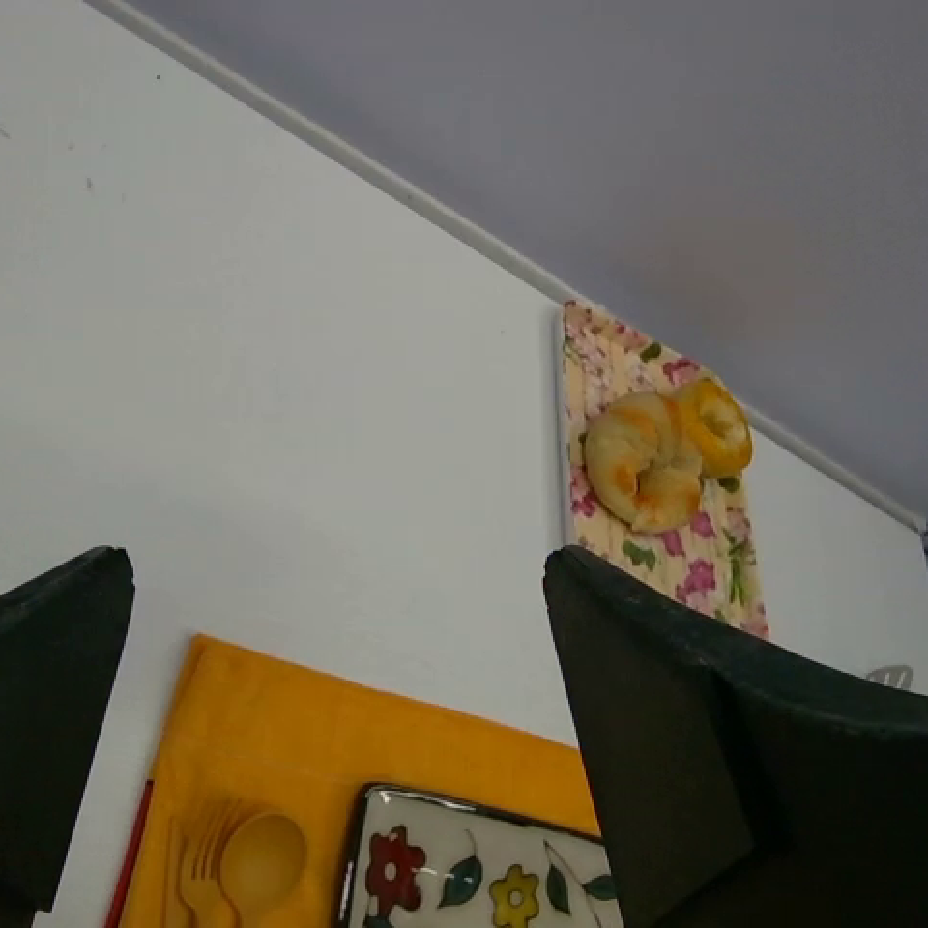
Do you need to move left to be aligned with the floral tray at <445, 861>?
no
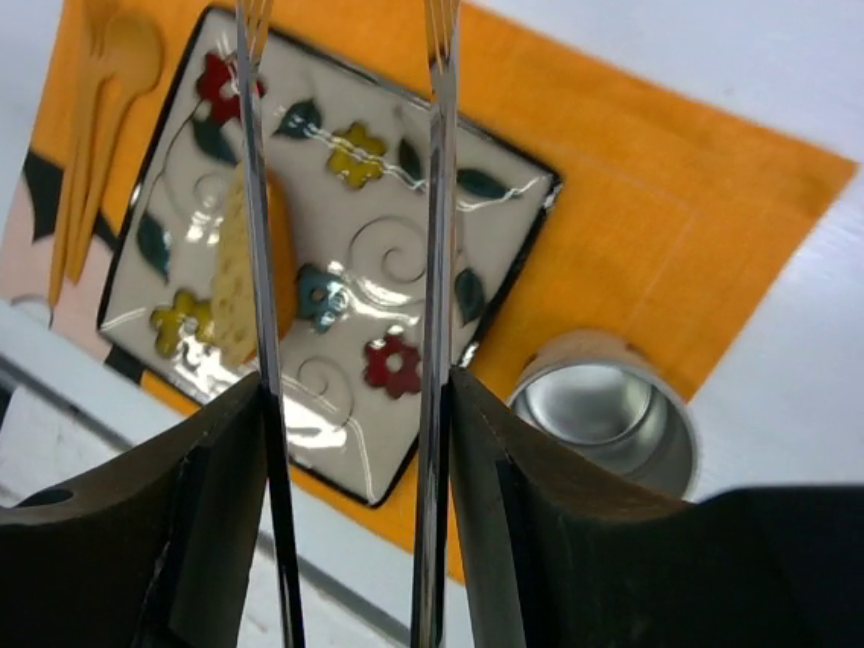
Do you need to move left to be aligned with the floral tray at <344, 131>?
yes
